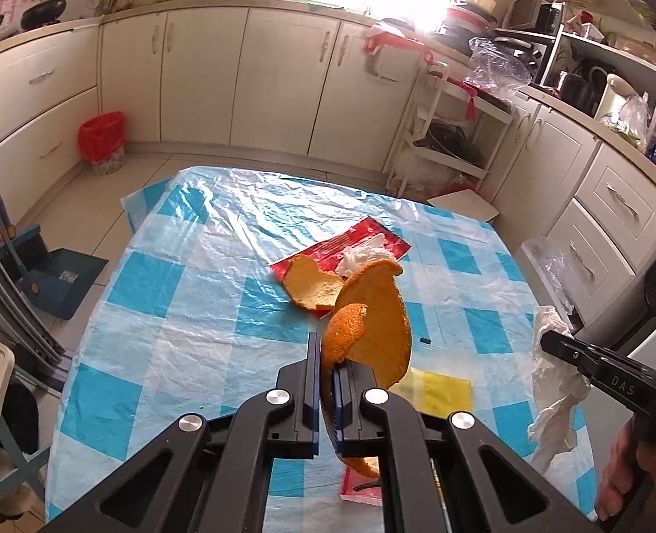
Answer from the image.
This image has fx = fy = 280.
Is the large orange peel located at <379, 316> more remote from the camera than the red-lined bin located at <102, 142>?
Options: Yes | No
No
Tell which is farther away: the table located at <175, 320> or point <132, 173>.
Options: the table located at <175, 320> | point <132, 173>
point <132, 173>
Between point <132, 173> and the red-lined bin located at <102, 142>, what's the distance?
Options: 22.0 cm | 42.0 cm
22.0 cm
